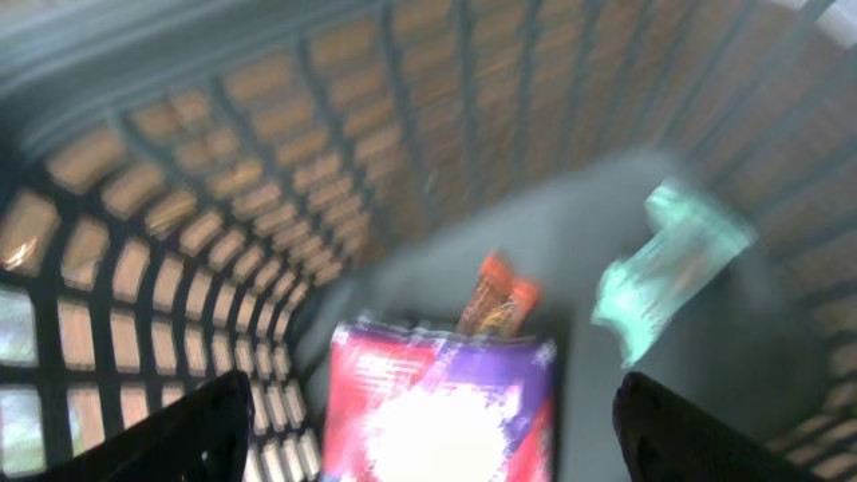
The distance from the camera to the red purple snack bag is 24.5 cm.
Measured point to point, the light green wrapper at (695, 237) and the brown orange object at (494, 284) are 15.0 cm apart.
